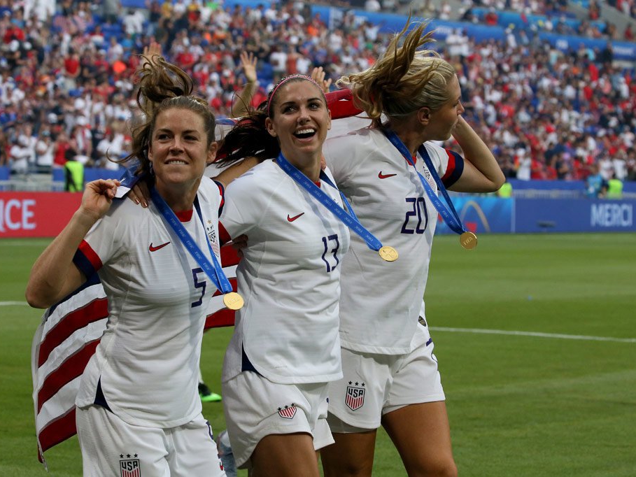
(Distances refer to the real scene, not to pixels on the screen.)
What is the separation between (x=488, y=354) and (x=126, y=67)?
3905cm

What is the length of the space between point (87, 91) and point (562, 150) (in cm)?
2432

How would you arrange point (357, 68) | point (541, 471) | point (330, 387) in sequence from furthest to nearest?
1. point (357, 68)
2. point (541, 471)
3. point (330, 387)

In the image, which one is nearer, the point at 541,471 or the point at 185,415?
the point at 185,415

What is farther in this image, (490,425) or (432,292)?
(432,292)

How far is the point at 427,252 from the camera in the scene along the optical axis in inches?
391

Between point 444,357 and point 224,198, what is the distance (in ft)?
41.4

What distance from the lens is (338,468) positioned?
9.64m

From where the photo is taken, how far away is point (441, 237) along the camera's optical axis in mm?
59501

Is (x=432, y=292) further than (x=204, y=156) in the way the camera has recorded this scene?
Yes

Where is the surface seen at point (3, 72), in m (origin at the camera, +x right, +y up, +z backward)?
(-7.50, 3.97, -54.81)

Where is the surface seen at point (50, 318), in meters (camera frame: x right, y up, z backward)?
(-1.06, -0.32, -9.10)

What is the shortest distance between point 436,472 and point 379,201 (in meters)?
1.18

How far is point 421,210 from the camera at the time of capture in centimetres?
989

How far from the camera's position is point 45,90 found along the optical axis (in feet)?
181

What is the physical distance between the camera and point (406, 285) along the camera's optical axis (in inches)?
384

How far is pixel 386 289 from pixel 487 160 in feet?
5.37

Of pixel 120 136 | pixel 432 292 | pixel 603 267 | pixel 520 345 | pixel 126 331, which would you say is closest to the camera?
pixel 126 331

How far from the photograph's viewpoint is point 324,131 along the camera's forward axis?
878 cm

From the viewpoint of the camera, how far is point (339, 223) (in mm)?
8898

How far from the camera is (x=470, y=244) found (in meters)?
10.4

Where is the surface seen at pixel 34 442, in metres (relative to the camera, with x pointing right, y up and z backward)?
(-1.77, -1.27, -14.34)

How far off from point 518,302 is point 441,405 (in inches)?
817
